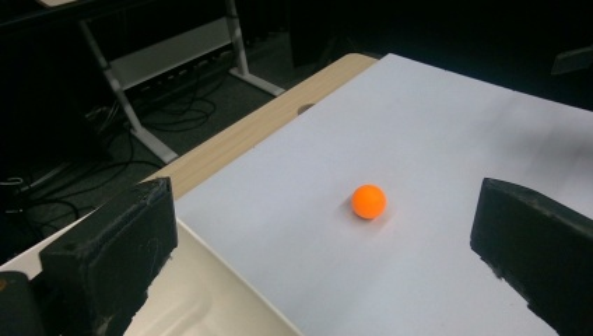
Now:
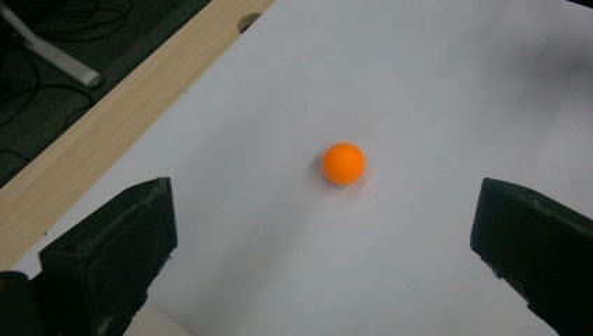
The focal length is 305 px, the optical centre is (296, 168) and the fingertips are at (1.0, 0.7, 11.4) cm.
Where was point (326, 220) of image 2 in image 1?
[352, 246]
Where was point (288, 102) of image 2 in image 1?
[329, 160]
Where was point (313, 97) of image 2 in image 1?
[349, 158]
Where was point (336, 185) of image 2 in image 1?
[363, 219]
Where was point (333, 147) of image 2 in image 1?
[359, 188]
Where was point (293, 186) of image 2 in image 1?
[326, 219]
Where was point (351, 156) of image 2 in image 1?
[374, 194]
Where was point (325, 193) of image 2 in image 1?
[353, 226]
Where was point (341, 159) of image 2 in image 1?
[365, 197]
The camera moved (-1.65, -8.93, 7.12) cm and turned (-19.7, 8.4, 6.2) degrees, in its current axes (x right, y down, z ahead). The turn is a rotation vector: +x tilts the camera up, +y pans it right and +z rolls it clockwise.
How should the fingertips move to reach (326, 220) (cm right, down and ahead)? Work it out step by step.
In image 1: (352, 246)
Lens distortion: small
With the camera's turn undone = (352, 246) rotated by (19.7, -8.4, -6.2) degrees = (308, 135)
Parallax in y = 135 − 220 = -85 px
Pixels from centre = 135 − 168 = -33 px
Depth = (focal length × move down − pixels from centre × move ahead) / parallax = (305 × (-8.93) − (-33) × 7.12) / (-85) = (-2723.65 − (-234.96)) / (-85) = -2488.69 / (-85) = 29.3 cm
Right of the camera = (x − centre x) × depth / focal length = (326 − 296) × 29.3 / 305 = 2.9 cm
Down from the camera = (y − centre y) × depth / focal length = (220 − 168) × 29.3 / 305 = 5.0 cm
Offset = (right, down, depth) − fingertips = (2.9, 5.0, 29.3) − (1.0, 0.7, 11.4) = (1.9, 4.3, 17.9) cm
Would closing now pinch that exact spot? no
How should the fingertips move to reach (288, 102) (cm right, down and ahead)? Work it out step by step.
In image 1: (329, 160)
Lens distortion: small
With the camera's turn undone = (329, 160) rotated by (19.7, -8.4, -6.2) degrees = (277, 49)
Parallax in y = 49 − 102 = -53 px
Pixels from centre = 49 − 168 = -119 px
Depth = (focal length × move down − pixels from centre × move ahead) / parallax = (305 × (-8.93) − (-119) × 7.12) / (-53) = (-2723.65 − (-847.28)) / (-53) = -1876.37 / (-53) = 35.4 cm
Right of the camera = (x − centre x) × depth / focal length = (288 − 296) × 35.4 / 305 = -0.9 cm
Down from the camera = (y − centre y) × depth / focal length = (102 − 168) × 35.4 / 305 = -7.7 cm
Offset = (right, down, depth) − fingertips = (-0.9, -7.7, 35.4) − (1.0, 0.7, 11.4) = (-1.9, -8.4, 24.0) cm
Would closing now pinch that exact spot? no
